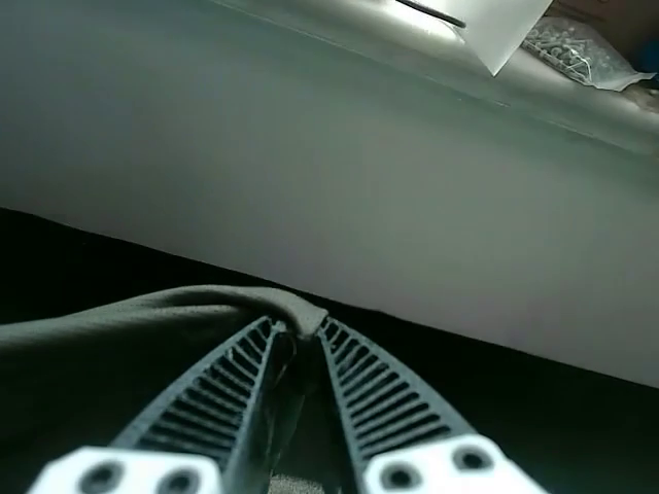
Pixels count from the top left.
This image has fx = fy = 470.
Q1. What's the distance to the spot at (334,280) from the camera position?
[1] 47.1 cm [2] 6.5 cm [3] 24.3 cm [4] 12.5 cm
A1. [1]

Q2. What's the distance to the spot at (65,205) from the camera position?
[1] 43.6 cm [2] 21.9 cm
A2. [1]

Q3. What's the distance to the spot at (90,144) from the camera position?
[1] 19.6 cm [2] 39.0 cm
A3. [2]

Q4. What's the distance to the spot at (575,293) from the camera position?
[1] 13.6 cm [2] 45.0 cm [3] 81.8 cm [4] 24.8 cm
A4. [2]

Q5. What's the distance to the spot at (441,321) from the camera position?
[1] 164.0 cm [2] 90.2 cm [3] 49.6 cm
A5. [3]

